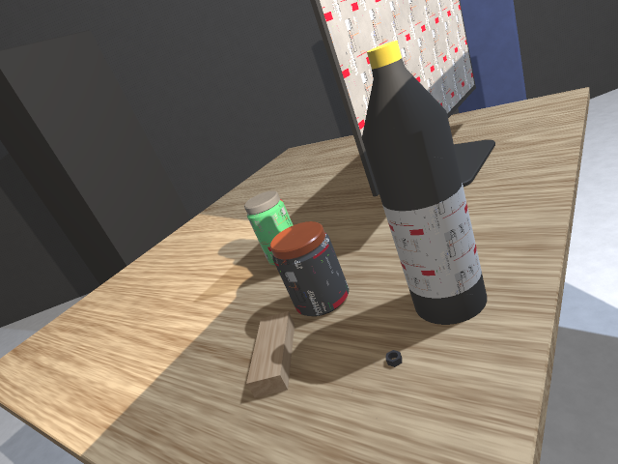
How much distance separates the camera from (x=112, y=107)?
81.83 inches

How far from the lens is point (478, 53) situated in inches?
61.62

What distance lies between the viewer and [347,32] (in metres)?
0.607

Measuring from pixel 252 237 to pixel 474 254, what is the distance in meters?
0.571

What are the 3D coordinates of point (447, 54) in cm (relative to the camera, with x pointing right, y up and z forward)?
(30.3, 38.7, 90.3)

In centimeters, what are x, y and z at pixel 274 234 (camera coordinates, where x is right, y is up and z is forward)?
(-6.1, -0.4, 73.2)

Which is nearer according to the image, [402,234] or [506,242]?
[402,234]

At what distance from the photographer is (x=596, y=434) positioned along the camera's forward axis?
44.86 inches

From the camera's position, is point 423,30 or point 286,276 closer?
point 286,276

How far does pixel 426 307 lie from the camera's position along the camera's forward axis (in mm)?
489

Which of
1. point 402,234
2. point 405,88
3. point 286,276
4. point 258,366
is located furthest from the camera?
point 286,276

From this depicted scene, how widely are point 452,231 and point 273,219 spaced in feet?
1.180

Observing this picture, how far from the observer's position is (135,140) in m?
2.171

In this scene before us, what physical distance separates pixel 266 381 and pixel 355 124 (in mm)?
385

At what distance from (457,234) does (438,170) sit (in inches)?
2.99

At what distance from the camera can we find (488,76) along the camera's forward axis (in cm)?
159.1

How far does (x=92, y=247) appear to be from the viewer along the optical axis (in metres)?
2.215

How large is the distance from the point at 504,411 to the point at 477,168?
54.6 centimetres

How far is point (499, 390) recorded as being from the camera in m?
0.388

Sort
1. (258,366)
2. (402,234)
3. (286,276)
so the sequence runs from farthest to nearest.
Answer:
1. (286,276)
2. (258,366)
3. (402,234)

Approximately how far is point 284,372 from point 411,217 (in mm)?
235

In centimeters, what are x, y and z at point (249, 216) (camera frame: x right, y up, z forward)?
(-10.5, 2.8, 73.4)
